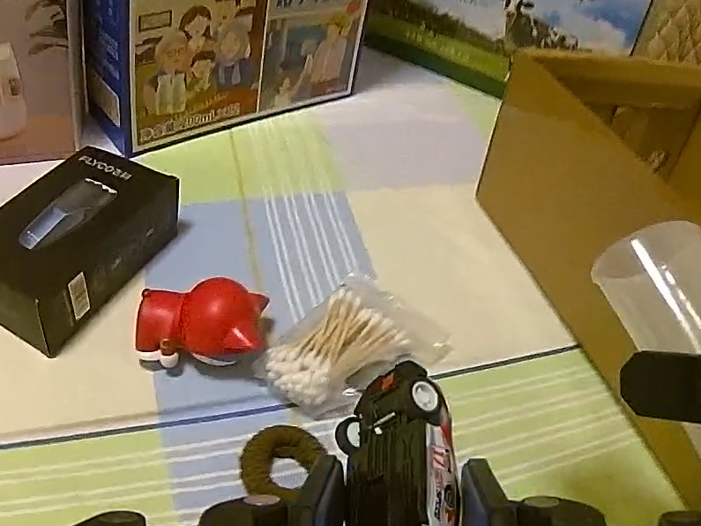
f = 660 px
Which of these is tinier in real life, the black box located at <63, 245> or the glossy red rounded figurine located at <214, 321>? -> glossy red rounded figurine
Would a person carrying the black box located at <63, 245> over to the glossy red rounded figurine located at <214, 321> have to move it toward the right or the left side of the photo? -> right
